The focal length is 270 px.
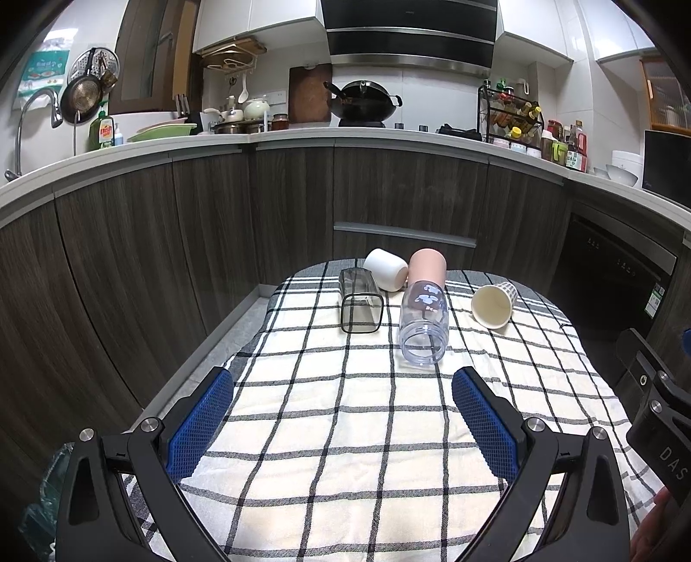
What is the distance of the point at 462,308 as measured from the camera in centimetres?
43.6

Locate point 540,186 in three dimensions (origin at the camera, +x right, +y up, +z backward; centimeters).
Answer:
(76.4, 41.1, -74.8)

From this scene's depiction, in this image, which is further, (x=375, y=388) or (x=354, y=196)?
(x=354, y=196)

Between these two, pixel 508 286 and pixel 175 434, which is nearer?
pixel 175 434

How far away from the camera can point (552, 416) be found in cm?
22.2

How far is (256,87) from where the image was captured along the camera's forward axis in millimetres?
1212

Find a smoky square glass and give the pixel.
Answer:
(360, 300)

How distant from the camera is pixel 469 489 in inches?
6.70

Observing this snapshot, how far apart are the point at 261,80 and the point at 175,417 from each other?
181.2cm

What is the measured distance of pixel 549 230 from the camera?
81.4 centimetres

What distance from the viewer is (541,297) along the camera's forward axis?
1.545 ft

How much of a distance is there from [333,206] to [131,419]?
1.044 meters

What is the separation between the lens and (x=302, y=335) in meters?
0.364

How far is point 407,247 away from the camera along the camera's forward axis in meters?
1.022

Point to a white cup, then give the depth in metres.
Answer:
(386, 268), 0.449 metres

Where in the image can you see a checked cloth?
(345, 432)

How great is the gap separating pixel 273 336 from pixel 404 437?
22.1cm

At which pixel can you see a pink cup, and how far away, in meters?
(427, 266), 0.432 meters

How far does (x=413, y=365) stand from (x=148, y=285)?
70.9cm

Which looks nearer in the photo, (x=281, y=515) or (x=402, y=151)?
(x=281, y=515)

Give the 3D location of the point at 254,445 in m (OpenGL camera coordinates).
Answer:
(-0.085, -0.146, -0.213)
